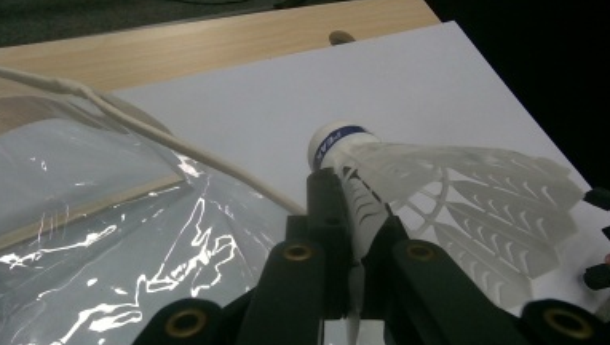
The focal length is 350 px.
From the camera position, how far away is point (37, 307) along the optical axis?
0.28m

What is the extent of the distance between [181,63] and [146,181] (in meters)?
0.18

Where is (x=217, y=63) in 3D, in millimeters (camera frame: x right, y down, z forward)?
(-116, -146, 464)

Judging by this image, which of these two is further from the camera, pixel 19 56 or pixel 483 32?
pixel 483 32

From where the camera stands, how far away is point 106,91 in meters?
0.39

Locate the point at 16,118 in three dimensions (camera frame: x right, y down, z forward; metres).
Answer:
(-0.186, -0.034, 0.222)

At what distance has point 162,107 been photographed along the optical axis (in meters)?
0.39

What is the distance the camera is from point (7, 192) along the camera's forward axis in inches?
12.09

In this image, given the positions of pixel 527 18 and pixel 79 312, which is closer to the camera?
pixel 79 312

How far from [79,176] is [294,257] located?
1.110 feet

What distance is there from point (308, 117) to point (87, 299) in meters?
0.30

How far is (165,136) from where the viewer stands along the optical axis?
166 millimetres

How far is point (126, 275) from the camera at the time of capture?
31.0 cm

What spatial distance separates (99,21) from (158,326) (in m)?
1.41

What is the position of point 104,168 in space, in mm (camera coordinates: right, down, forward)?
(-199, -4, 342)

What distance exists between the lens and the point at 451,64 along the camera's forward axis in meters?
0.59

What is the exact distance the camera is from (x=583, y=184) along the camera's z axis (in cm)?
55.9

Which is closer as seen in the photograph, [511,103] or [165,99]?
[165,99]

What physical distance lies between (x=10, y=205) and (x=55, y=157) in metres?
0.06

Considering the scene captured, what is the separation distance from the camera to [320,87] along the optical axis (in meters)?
0.48

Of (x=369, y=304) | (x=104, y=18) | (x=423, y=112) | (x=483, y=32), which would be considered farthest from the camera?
(x=104, y=18)

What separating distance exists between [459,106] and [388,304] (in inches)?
21.45

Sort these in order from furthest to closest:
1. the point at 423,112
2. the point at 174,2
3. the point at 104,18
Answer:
the point at 174,2, the point at 104,18, the point at 423,112
